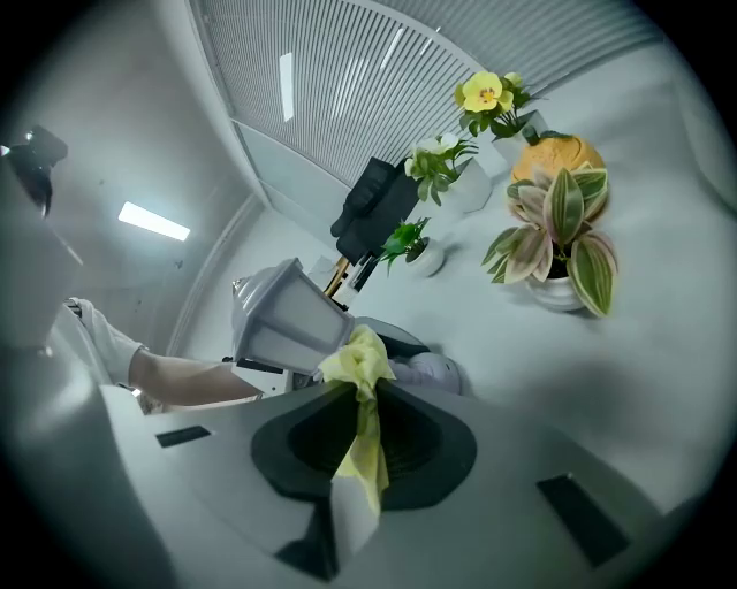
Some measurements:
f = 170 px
Q1. Calculate the distance from the cloth at pixel 359,359 to the point at 437,165. It may not be in the frame, in which case answer NOT_FOUND.
A1. 11.1 in

